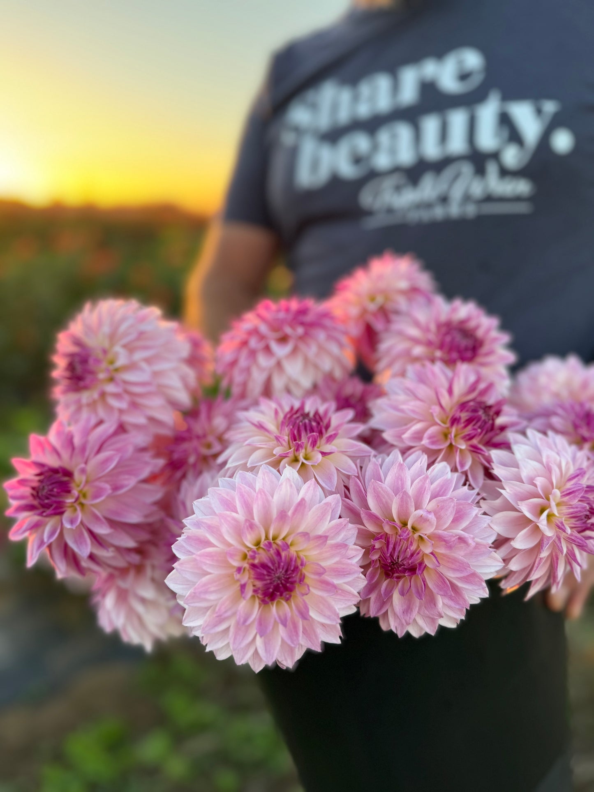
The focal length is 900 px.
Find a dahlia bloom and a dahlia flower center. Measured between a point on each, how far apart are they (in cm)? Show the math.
Dahlia bloom: at (266, 569), depth ≈ 53.6 cm
Dahlia flower center: at (275, 571), depth ≈ 53.6 cm
Difference in the image plane ≈ 0.5 cm
Depth difference = 53.6 − 53.6 = 0.0 cm
Total distance = √(difference in the image plane² + depth difference²) = √(0.5² + 0.0²) = 0.5 cm
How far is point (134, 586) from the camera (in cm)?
66.3
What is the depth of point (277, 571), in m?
0.536
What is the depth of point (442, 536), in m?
0.558
